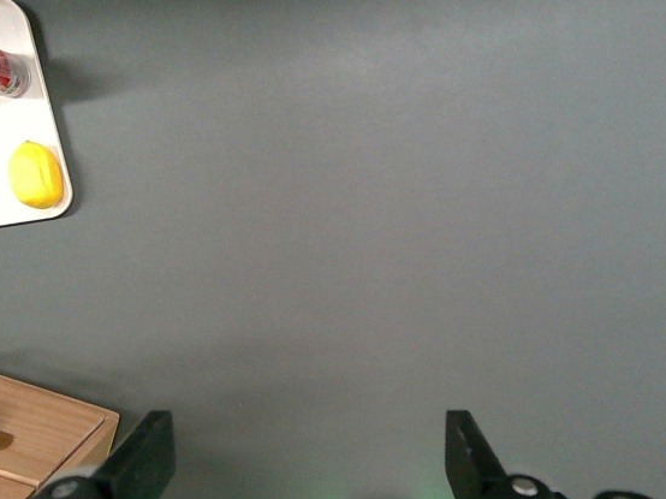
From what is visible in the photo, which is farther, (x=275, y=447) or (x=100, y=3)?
(x=275, y=447)

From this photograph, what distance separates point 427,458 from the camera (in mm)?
682

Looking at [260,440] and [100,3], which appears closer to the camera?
[100,3]

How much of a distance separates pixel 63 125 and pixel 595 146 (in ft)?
2.28

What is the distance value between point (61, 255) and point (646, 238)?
801mm

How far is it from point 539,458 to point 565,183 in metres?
0.41

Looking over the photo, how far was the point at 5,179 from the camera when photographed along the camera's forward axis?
0.60 m

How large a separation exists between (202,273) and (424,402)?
0.37 metres

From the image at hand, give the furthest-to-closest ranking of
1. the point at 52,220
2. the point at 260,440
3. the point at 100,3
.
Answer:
the point at 260,440, the point at 52,220, the point at 100,3

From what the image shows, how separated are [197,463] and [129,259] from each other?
0.32 meters

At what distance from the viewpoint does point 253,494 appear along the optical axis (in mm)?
681

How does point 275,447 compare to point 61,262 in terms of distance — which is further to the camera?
point 275,447

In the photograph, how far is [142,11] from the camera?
572mm

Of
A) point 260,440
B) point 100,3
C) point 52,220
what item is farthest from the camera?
point 260,440

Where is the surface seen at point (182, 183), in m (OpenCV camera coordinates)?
(-0.197, -0.086, 0.608)

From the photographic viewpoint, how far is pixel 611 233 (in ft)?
2.09

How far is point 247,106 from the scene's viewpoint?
0.59 m

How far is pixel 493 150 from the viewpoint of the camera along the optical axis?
2.013 ft

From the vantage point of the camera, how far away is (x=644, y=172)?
625mm

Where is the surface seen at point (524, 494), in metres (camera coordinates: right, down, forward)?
(0.039, 0.049, 0.091)

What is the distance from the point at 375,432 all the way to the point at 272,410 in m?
0.15

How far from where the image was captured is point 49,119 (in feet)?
1.93

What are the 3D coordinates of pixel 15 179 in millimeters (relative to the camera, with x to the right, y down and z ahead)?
(-392, -86, 569)
